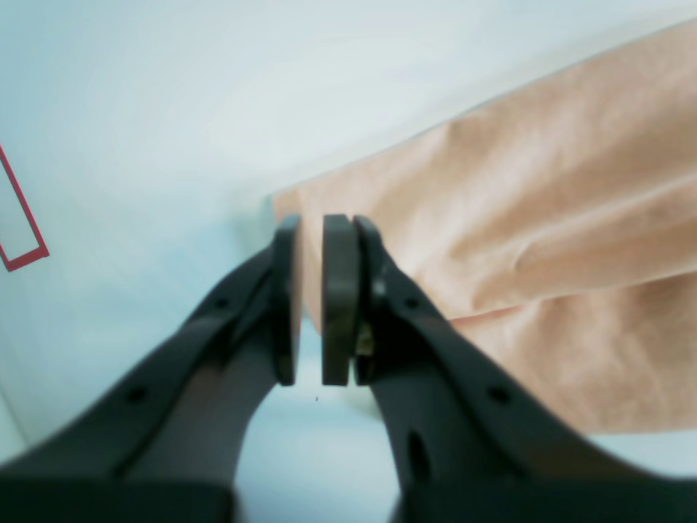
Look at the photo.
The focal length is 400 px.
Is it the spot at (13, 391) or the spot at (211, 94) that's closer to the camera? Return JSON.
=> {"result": "spot at (211, 94)"}
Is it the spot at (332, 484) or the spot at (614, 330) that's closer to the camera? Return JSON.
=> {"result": "spot at (614, 330)"}
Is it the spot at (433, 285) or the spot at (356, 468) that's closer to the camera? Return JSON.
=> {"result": "spot at (433, 285)"}
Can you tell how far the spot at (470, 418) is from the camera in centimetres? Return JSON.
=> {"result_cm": 6.1}
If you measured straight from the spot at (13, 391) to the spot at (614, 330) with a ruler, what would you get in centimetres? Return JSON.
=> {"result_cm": 60.9}
